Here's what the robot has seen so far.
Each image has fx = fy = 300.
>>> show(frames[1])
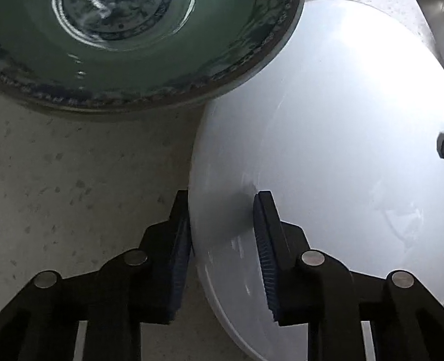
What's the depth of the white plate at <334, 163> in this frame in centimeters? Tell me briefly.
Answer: Looks like 14.3 cm.
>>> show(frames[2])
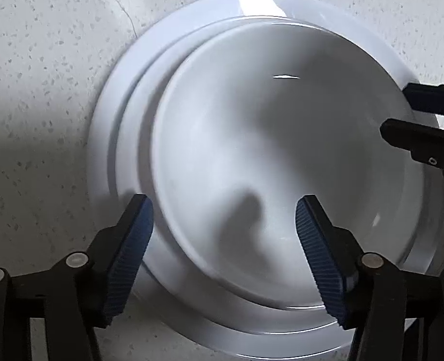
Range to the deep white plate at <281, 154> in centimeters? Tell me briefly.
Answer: About 13.4 cm.
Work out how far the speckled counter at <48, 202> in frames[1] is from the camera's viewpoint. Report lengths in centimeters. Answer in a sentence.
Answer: The camera is 11.0 cm from the speckled counter at <48, 202> in frames[1].
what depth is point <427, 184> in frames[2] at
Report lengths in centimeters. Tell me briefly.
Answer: Roughly 13.5 cm from the viewpoint.
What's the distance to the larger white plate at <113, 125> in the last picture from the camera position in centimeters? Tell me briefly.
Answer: Around 12.0 cm.
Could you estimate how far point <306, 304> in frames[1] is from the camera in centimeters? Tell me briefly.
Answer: 6.8 cm.
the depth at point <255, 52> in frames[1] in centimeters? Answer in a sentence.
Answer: Point <255, 52> in frames[1] sits about 8.8 cm away.
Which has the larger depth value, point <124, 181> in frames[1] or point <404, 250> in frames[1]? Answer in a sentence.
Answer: I'd go with point <404, 250> in frames[1].
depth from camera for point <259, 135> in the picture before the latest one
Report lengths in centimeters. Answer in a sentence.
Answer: That's 12.7 cm.
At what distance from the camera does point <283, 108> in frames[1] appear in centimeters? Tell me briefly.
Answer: 13.3 cm or so.
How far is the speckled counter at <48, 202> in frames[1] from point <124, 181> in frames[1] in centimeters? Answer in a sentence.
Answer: The distance is about 3.4 cm.
